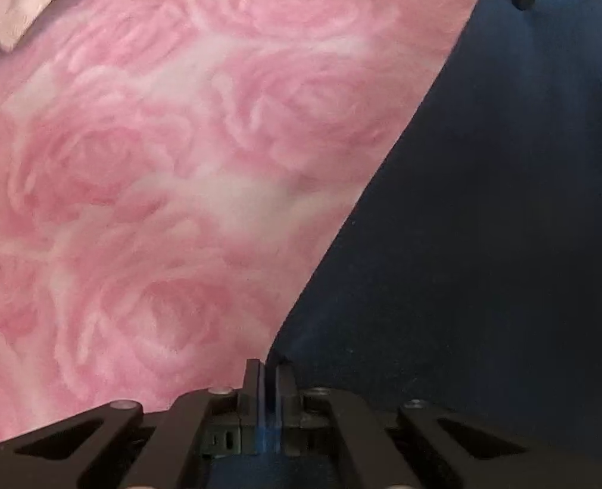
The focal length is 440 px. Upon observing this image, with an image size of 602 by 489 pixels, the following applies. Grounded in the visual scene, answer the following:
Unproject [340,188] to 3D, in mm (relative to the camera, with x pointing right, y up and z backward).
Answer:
(20, 28, -218)

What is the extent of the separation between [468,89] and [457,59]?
0.024 m

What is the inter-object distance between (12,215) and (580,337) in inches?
11.87

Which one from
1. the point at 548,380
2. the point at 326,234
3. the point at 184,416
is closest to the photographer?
the point at 184,416

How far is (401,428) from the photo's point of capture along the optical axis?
0.088m

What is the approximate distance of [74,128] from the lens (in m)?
0.249

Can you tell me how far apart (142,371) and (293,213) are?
3.99 inches

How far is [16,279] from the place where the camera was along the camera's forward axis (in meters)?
0.202

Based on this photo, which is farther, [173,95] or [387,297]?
[173,95]

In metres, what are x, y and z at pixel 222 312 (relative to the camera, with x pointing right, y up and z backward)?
(-0.034, -0.030, -0.191)

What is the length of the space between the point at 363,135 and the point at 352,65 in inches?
2.28

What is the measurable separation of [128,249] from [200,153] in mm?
66

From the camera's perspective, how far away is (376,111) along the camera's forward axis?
0.242 m

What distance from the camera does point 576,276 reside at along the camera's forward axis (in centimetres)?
16.7

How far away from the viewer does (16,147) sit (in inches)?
9.72

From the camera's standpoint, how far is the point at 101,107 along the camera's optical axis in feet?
0.840

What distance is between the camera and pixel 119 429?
0.259ft

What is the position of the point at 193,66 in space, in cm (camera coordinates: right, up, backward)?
(-6.9, 11.8, -26.7)

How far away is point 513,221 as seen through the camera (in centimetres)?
18.1

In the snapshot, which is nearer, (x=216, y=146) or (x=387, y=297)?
(x=387, y=297)

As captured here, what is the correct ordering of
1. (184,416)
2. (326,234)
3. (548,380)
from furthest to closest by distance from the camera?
(326,234) → (548,380) → (184,416)

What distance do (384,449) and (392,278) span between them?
103mm

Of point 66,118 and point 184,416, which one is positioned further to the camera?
point 66,118
